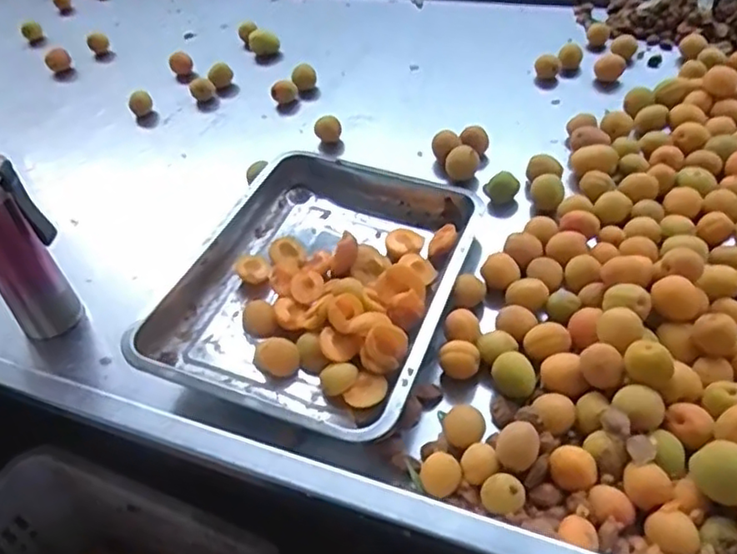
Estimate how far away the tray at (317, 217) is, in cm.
67.3
